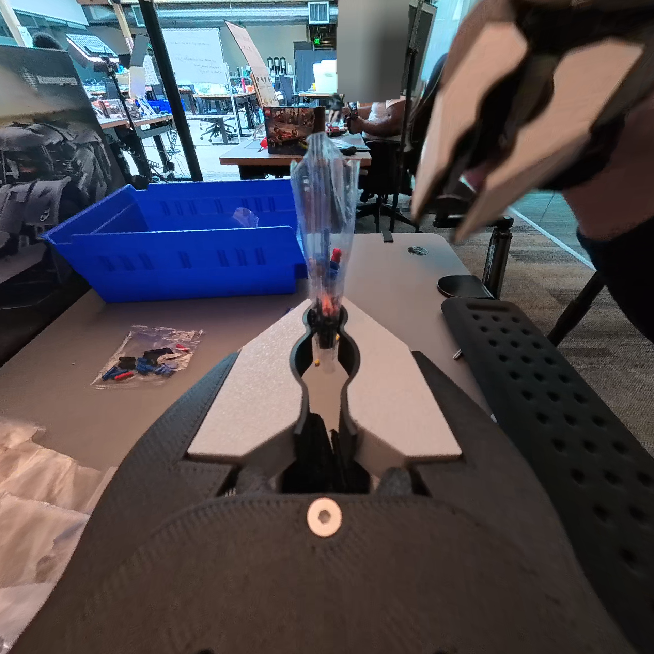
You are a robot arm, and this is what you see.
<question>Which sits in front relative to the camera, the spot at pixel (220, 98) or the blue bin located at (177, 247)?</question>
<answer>blue bin located at (177, 247)</answer>
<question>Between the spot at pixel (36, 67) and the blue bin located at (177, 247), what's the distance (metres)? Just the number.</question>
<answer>0.280</answer>
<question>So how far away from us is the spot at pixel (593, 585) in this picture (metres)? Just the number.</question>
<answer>0.154</answer>
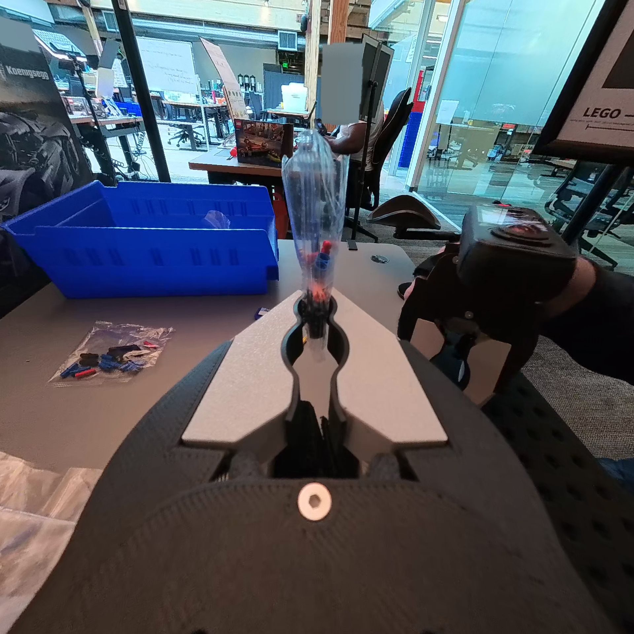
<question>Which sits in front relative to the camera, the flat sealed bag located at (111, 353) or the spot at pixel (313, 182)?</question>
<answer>spot at pixel (313, 182)</answer>
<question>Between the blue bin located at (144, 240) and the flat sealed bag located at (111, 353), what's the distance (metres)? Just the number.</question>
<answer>0.133</answer>
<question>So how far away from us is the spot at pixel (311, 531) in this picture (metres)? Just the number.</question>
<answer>0.045</answer>
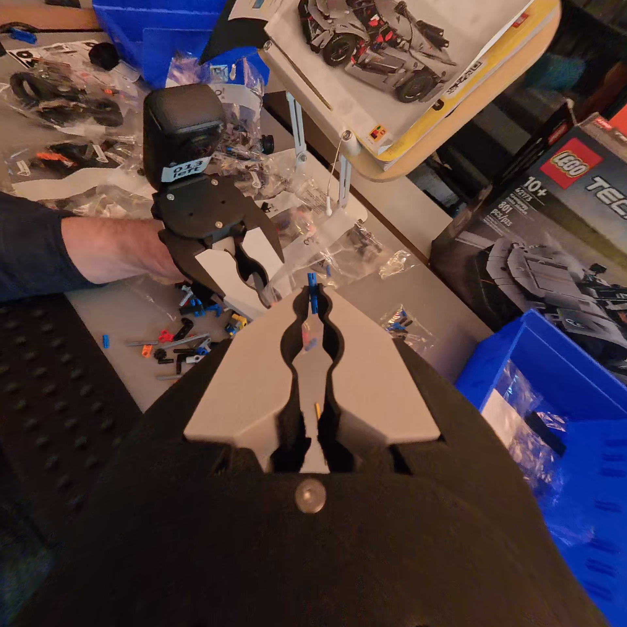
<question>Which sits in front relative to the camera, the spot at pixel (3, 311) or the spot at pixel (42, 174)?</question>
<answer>spot at pixel (3, 311)</answer>
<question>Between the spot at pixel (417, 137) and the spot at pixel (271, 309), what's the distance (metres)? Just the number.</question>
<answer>0.297</answer>
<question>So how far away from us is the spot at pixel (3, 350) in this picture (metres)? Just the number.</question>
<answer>0.268</answer>
